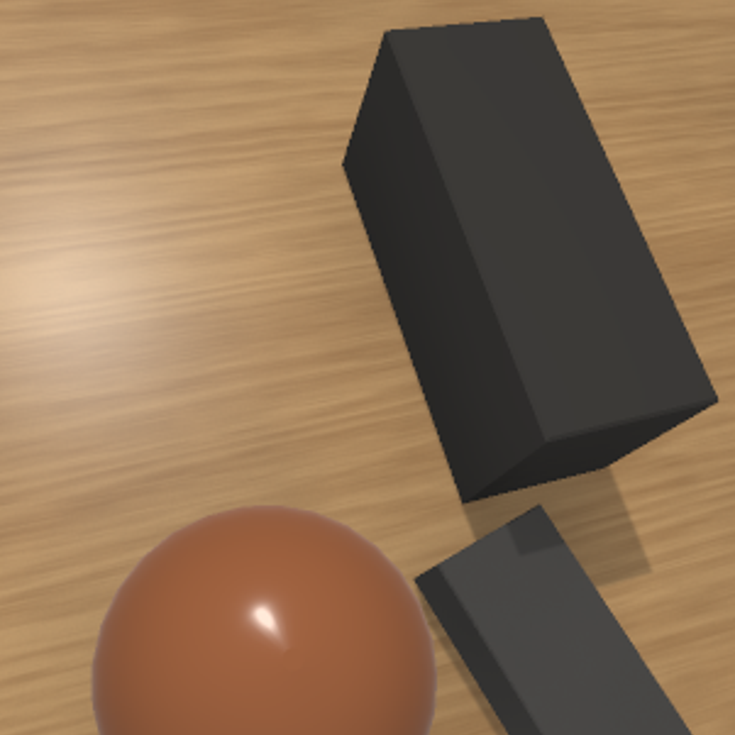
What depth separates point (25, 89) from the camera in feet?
0.750

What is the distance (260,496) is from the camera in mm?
192

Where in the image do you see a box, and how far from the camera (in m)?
[514,260], 0.182 m

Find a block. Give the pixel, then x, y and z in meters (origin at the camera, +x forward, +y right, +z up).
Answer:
(592, 721), at (0.169, 0.051, -0.081)

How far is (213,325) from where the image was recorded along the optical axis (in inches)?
8.27

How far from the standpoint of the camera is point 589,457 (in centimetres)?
19.7

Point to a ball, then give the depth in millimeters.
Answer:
(264, 682), 111 millimeters

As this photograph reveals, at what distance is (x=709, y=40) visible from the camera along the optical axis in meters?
0.312

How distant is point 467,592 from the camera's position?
6.89 inches

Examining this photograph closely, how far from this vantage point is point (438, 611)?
0.612 feet

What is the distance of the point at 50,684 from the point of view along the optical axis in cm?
15.9
